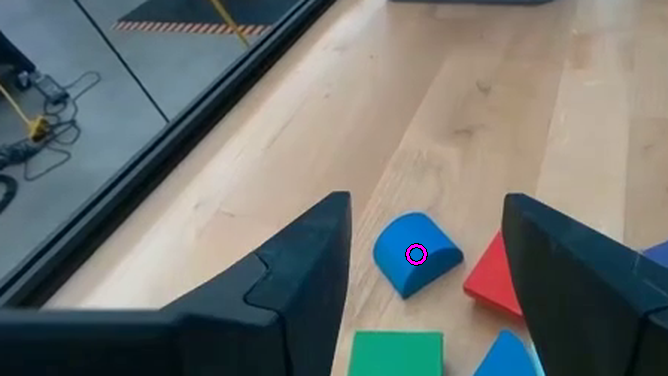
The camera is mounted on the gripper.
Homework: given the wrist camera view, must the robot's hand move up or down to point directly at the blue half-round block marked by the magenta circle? Down
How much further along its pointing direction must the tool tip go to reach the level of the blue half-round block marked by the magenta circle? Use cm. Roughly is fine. 10 centimeters
